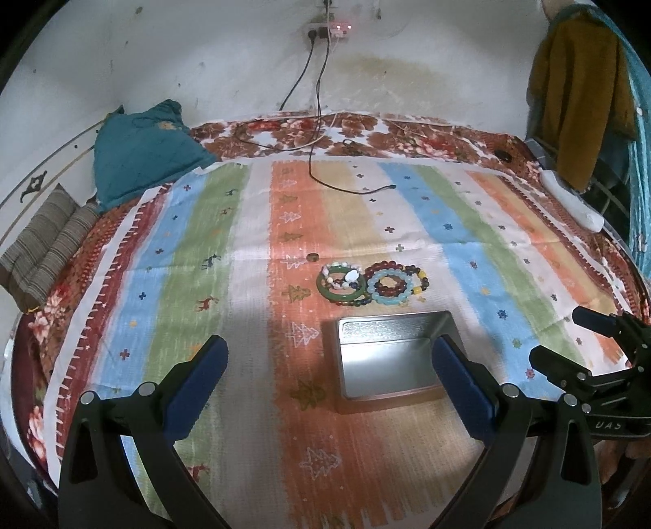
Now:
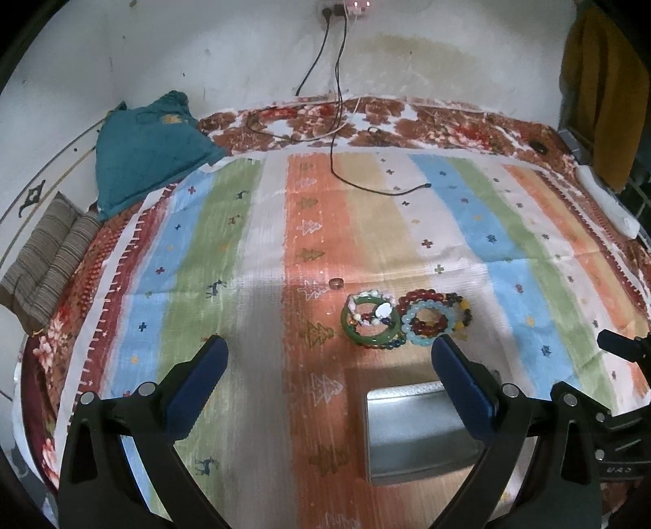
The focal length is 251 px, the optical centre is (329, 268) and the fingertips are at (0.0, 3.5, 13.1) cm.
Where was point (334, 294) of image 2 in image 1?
[310, 265]
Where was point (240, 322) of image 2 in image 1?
[231, 288]
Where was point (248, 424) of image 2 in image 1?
[235, 367]
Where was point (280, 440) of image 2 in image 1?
[265, 377]
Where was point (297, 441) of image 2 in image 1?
[280, 377]
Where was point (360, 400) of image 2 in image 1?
[334, 344]
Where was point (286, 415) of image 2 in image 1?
[270, 356]
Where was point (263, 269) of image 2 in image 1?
[251, 246]
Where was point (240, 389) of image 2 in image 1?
[230, 338]
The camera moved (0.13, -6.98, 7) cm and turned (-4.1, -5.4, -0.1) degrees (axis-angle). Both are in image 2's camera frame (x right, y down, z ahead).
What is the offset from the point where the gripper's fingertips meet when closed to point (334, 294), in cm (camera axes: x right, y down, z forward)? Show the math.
In image 1: (310, 265)
Lens distortion: small
With the camera's turn undone = (310, 265) rotated by (4.1, 5.4, 0.1) degrees = (334, 247)
Disparity in y = 247 - 294 = -47 px
Pixels from centre = 247 - 268 = -21 px
Depth = (focal length · move down - pixels from centre · move ahead) / disparity = (251 · (-6.98) - (-21) · 7) / (-47) = (-1751.98 - (-147)) / (-47) = -1604.98 / (-47) = 34.1 cm
Right of the camera = (x - centre x) · depth / focal length = (334 - 329) · 34.1 / 251 = 0.7 cm
Down from the camera = (y - centre y) · depth / focal length = (294 - 268) · 34.1 / 251 = 3.5 cm
From the fingertips = (right, down, depth) - fingertips = (0.7, 3.5, 34.1) - (0.0, 3.5, 13.1) = (0.7, 0.0, 21.0) cm
Between the fingers? no
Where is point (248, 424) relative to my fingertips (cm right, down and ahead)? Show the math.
In image 1: (235, 367)
Lens distortion: too large to triangulate
Estimated depth ≈ 22.4 cm
Right of the camera ≈ -8.9 cm
Down from the camera ≈ 17.0 cm
From the fingertips = (right, down, depth) - fingertips = (-8.9, 17.0, 22.4) - (0.0, 3.5, 13.1) = (-8.9, 13.5, 9.3) cm
Between the fingers? no
